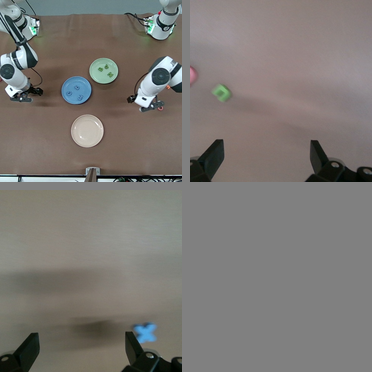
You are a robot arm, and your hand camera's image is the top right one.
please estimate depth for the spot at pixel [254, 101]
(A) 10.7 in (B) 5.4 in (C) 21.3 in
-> (A)
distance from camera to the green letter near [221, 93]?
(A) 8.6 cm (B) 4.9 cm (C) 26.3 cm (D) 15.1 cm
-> (C)
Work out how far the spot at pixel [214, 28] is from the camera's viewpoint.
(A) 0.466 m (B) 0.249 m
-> (B)
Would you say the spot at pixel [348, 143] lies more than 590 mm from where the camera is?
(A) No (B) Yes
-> (A)
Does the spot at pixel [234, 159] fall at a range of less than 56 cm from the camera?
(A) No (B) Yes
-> (B)
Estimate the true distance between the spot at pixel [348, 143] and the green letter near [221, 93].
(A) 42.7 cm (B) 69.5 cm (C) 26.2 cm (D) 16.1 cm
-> (C)
